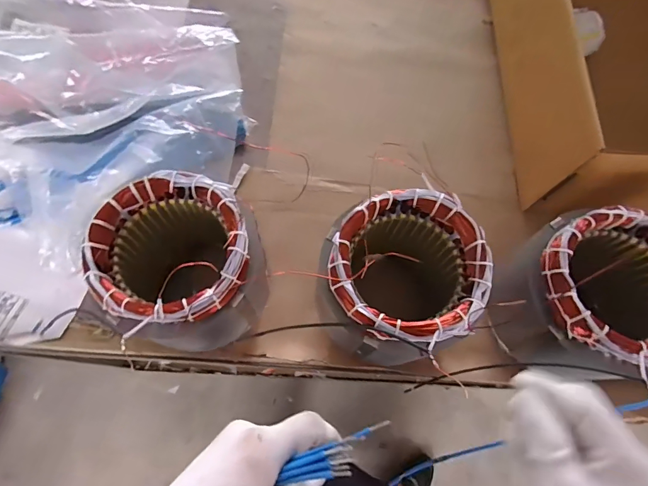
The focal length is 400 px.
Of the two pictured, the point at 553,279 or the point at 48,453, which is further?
the point at 48,453

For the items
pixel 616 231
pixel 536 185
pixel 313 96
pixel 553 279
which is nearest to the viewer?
pixel 553 279

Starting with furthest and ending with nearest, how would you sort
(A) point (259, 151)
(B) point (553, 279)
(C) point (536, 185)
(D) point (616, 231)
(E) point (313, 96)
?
(E) point (313, 96), (A) point (259, 151), (C) point (536, 185), (D) point (616, 231), (B) point (553, 279)

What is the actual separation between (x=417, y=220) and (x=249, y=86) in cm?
36.3

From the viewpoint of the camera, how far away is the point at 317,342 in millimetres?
473

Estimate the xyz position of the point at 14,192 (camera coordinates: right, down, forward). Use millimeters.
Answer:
(-392, -64, 505)

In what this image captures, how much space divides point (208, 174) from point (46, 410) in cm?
120.6

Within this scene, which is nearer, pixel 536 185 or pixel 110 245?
pixel 110 245

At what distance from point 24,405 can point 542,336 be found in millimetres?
1451

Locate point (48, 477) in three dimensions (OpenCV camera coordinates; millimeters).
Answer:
(-820, 697, 1186)

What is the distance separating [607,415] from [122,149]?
1.536ft

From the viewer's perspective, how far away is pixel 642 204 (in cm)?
48.5

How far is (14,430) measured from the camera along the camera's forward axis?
1.201 metres

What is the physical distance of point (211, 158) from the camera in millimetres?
472

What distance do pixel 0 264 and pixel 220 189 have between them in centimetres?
34.4

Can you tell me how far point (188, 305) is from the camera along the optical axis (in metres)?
0.322

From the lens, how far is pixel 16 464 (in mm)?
1185

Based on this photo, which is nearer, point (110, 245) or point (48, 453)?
point (110, 245)

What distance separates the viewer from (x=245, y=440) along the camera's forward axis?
22.9 centimetres

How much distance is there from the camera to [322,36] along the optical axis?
0.659 m

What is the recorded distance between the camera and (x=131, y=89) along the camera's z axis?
1.321ft

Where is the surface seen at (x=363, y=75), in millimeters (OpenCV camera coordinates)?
(63, -271, 648)

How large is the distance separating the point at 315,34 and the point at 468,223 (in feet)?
1.541
